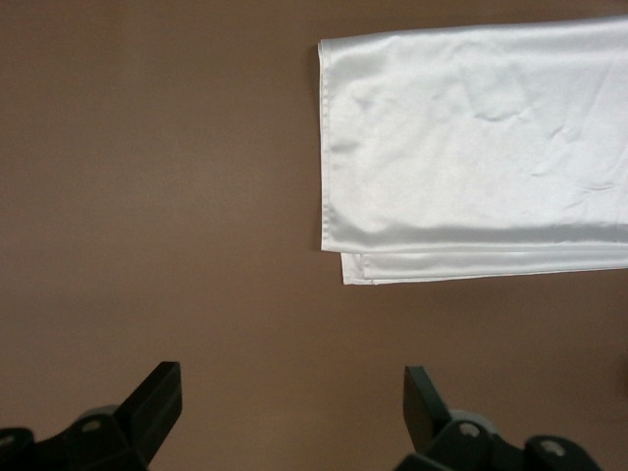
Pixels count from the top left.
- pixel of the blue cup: Not in view
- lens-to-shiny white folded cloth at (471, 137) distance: 555 millimeters
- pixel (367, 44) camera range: 534 millimeters
